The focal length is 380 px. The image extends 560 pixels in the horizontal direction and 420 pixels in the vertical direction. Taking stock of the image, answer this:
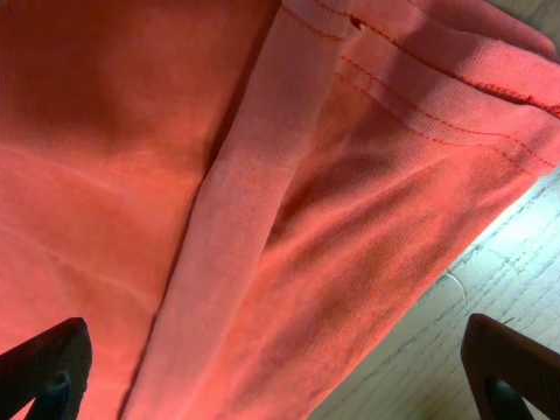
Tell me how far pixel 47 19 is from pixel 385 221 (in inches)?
5.54

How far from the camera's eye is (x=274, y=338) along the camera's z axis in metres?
0.201

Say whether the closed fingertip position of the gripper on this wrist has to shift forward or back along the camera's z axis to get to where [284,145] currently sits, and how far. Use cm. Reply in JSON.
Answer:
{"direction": "forward", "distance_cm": 4.2}

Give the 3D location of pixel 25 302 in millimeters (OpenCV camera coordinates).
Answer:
(-149, 54, 216)

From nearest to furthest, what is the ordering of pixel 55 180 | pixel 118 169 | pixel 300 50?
pixel 300 50, pixel 118 169, pixel 55 180

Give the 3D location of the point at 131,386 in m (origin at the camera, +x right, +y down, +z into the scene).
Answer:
(-0.096, 0.114, 0.241)

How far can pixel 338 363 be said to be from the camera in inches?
7.80

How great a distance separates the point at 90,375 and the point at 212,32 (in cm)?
22.2

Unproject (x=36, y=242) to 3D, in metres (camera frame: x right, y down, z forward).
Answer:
(-0.127, 0.017, 0.193)

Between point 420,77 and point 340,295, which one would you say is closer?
point 420,77

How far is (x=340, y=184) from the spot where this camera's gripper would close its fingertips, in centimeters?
7.8

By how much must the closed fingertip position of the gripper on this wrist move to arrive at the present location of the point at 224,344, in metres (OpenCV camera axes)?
(-0.029, 0.040, 0.113)

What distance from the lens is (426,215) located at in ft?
0.514

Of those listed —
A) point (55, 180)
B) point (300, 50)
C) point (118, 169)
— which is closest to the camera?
point (300, 50)

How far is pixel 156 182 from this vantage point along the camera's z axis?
0.534 ft

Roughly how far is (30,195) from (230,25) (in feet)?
0.417

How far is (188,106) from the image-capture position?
0.145m

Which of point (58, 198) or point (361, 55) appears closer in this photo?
point (361, 55)

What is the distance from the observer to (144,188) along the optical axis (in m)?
0.165

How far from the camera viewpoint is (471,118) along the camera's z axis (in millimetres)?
132

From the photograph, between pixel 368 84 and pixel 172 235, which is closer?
pixel 368 84

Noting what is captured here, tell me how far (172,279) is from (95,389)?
12.1 centimetres

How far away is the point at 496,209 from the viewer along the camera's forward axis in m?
0.151

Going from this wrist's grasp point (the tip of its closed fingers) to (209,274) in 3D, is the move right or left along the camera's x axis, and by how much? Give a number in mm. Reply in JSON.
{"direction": "left", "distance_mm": 30}

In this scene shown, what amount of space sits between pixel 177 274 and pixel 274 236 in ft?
0.177

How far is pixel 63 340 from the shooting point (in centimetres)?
8.5

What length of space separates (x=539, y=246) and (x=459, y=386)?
90 millimetres
